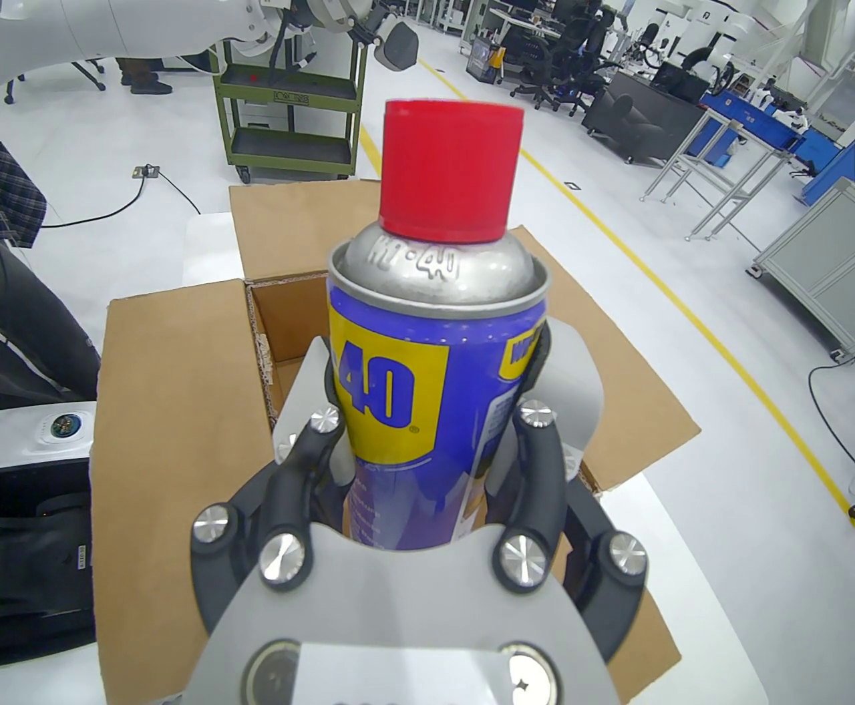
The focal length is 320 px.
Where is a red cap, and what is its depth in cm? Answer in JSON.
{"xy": [449, 155], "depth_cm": 6.8}
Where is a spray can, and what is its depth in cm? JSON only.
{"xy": [437, 300], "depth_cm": 7.5}
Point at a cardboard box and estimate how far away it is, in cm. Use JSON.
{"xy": [188, 400], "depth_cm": 23.9}
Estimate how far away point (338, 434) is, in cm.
8.9
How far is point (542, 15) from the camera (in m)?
3.110
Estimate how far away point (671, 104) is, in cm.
254.0
